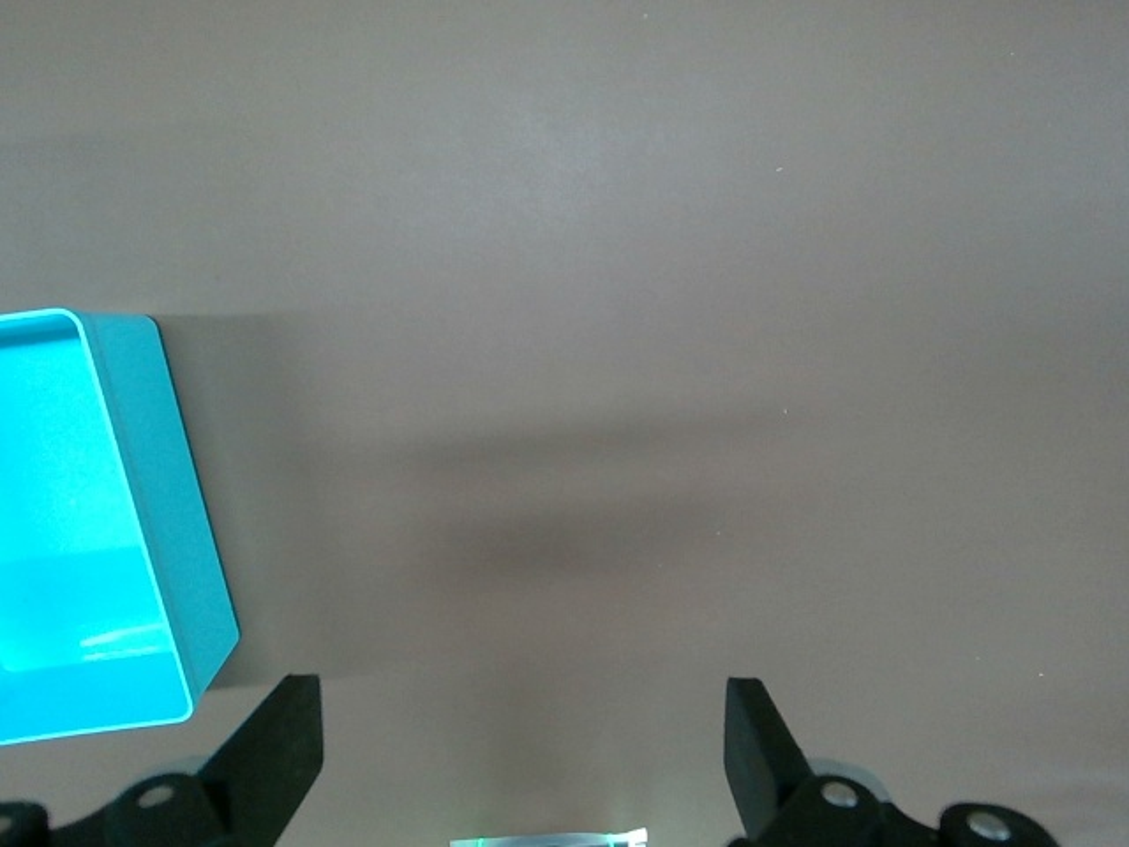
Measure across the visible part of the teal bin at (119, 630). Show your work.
Real size ≈ 33.2 cm
Edges: (119, 316), (119, 727)
Apparent size = 727 - 316 = 411 px
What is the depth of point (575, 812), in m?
0.673
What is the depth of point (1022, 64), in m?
0.516
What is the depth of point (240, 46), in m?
0.510
